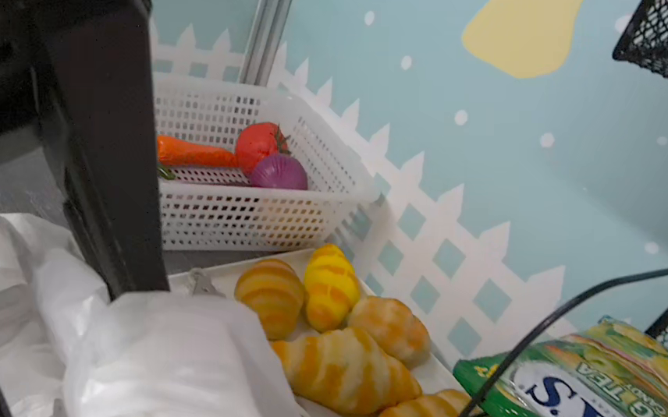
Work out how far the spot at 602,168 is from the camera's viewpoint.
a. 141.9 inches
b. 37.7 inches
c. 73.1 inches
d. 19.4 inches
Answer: d
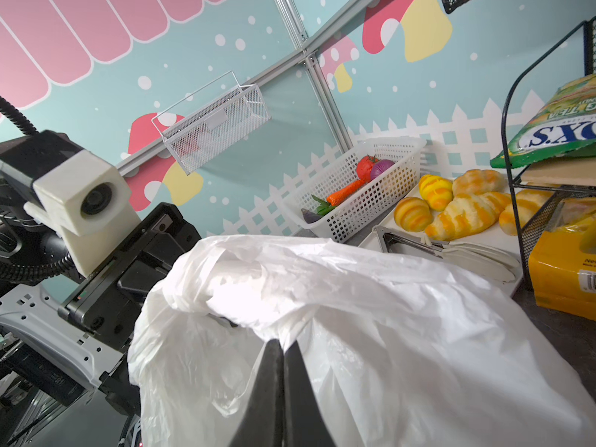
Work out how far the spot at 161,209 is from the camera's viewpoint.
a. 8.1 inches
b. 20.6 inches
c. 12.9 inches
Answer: a
